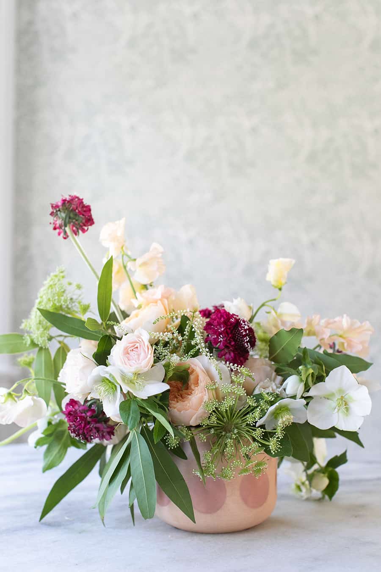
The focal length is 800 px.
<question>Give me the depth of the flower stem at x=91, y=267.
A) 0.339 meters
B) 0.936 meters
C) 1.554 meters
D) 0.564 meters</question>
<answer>B) 0.936 meters</answer>
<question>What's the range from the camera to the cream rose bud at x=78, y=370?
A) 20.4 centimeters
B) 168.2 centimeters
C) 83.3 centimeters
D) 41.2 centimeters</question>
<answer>C) 83.3 centimeters</answer>
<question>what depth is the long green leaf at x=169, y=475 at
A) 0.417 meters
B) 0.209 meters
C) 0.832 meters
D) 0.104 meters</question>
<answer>C) 0.832 meters</answer>
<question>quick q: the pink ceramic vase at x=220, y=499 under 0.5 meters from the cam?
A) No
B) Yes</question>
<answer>A) No</answer>
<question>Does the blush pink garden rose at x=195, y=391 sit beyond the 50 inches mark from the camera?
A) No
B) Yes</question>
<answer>A) No</answer>
